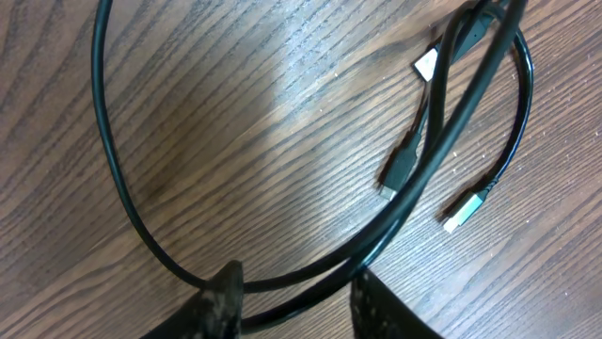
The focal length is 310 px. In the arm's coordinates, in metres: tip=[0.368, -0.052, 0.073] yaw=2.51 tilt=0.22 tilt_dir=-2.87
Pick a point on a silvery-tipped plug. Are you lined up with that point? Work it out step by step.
Silvery-tipped plug: pixel (463, 209)
Going straight down, the gripper lands at: (280, 189)
Error right in the image ≈ 0.114 m
Error up in the image ≈ -0.017 m
Image right, in the arm's axes = (cos(yaw), sin(yaw)) = (cos(2.51), sin(2.51)) = (-0.807, 0.590)
Image up, in the arm's axes = (-sin(yaw), cos(yaw)) = (-0.590, -0.807)
Move = error right · image right + error up · image up = 0.114 · (-0.807, 0.590) + (-0.017) · (-0.590, -0.807) = (-0.082, 0.081) m
New position = tip + move = (0.368, -0.052) + (-0.082, 0.081) = (0.286, 0.029) m
Length of the move = √((-0.082)² + 0.081²) = 0.115 m
Lined up (within 0.02 m)? 0.115 ≥ 0.02, so no
